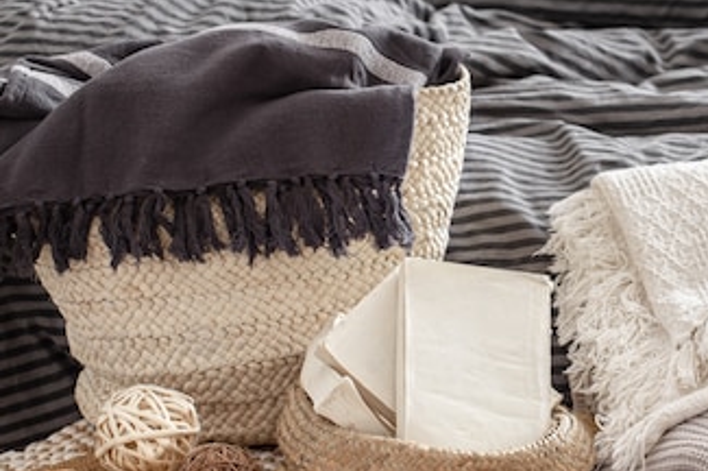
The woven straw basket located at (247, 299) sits 231.7 centimeters from the camera.
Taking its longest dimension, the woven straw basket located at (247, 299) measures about 37.8 centimeters.
